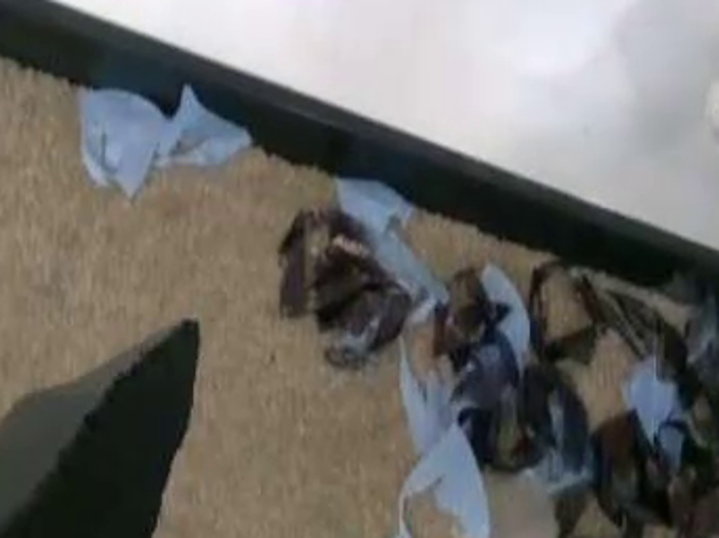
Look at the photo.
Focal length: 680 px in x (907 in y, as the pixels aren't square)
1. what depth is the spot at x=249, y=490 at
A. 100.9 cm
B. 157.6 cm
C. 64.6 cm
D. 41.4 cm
D
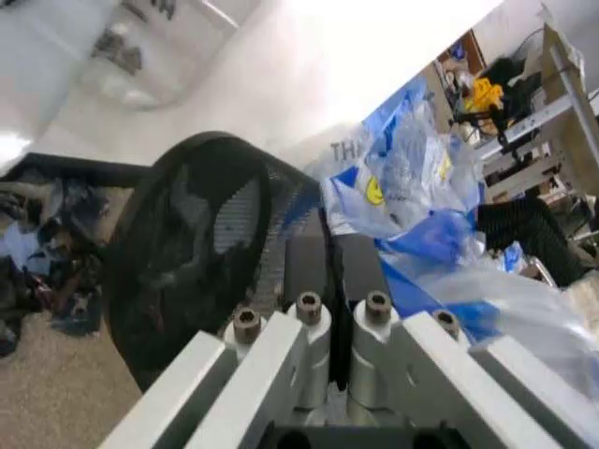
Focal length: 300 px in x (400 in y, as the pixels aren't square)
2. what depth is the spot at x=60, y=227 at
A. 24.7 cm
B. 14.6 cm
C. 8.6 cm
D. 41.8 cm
D
